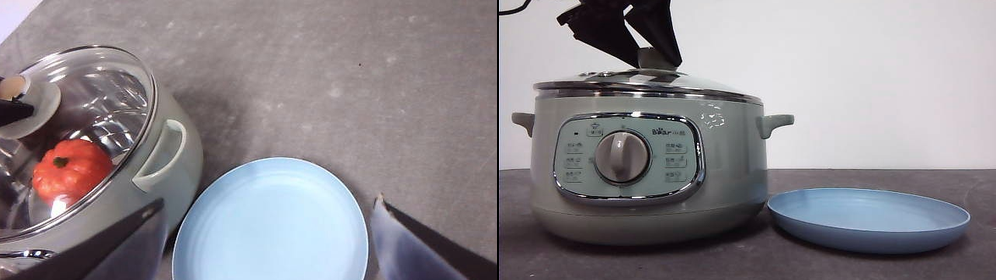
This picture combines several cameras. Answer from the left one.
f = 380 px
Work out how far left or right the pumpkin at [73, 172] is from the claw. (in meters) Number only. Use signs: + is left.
0.202
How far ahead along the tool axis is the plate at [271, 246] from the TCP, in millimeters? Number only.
214
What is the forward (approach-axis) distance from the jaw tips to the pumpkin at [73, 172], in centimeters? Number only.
23.9
